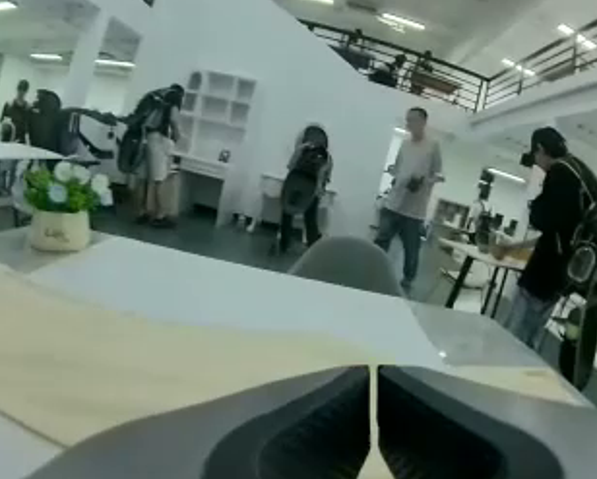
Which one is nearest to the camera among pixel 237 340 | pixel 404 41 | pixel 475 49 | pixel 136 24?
pixel 237 340

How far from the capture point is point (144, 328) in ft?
1.292

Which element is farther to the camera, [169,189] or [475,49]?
[475,49]

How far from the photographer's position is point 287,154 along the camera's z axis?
3.899 m

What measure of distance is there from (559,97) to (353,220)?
10.209 ft

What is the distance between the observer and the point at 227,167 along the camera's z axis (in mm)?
3623

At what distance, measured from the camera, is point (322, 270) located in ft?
3.049

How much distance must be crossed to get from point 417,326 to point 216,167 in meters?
3.474

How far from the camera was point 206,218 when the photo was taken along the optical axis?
401.1 centimetres

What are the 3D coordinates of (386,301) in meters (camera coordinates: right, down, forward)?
(0.202, 0.148, 0.657)

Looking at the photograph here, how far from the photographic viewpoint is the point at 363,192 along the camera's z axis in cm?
392.8

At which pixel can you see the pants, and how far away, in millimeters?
(113,373), 303 millimeters

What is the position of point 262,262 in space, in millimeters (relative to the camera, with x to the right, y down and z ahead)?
(-349, 226, 2897)

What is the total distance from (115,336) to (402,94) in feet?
19.005

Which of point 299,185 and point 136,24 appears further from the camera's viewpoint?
point 136,24

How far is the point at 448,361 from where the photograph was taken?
44.1 cm

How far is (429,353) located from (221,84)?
13.567 feet

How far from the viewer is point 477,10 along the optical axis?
4729mm
